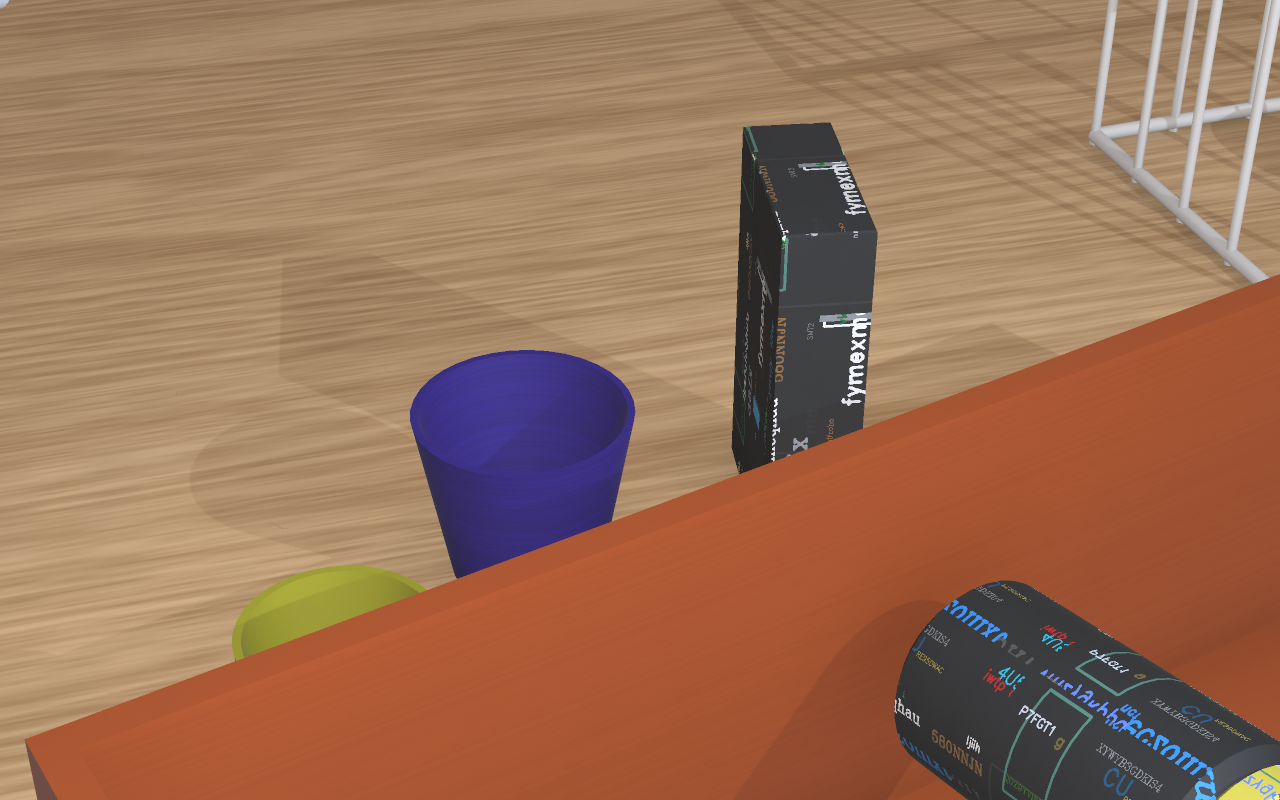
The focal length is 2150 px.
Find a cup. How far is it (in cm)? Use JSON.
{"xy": [520, 435], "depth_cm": 91.8}
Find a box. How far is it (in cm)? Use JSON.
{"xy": [799, 294], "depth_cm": 82.7}
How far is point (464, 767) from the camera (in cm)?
65.6
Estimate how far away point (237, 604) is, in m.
0.886
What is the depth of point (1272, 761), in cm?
62.7
